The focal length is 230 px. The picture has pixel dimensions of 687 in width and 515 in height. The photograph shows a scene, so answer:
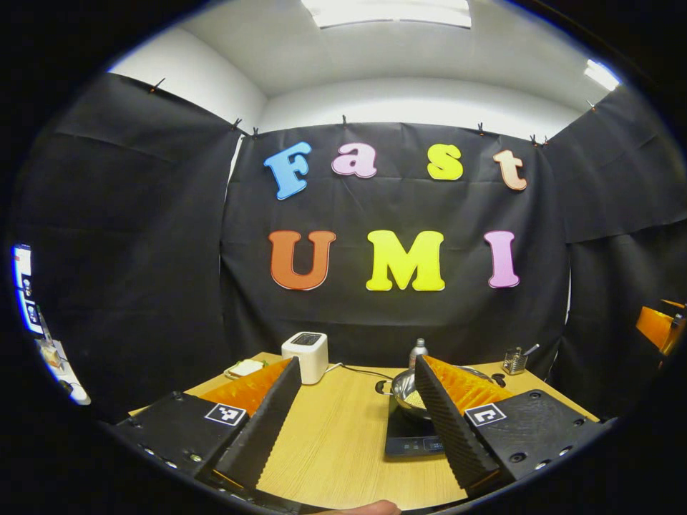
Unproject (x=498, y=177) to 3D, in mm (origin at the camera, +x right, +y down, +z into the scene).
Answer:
(796, -484, 928)

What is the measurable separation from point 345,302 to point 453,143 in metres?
1.10

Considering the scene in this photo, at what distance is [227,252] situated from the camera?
0.98 m

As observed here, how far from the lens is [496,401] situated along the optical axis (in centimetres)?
6.1

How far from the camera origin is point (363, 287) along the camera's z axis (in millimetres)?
953

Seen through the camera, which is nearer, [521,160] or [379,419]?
[379,419]

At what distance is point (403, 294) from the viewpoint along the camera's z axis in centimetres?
92.8

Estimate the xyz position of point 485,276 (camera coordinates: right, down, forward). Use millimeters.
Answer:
(618, 93, 859)

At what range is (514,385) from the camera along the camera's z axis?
45.3 cm

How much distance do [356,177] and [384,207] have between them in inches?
8.48

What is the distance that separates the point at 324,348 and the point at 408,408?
0.43m

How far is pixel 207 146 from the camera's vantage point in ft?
2.85

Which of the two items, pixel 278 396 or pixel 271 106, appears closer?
pixel 278 396

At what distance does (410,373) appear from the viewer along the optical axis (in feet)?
1.57

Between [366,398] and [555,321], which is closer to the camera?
[366,398]

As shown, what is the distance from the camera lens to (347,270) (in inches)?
37.97

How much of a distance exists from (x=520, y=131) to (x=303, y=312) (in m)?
1.93

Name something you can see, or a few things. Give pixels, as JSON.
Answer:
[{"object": "induction cooktop", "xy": [412, 438]}]
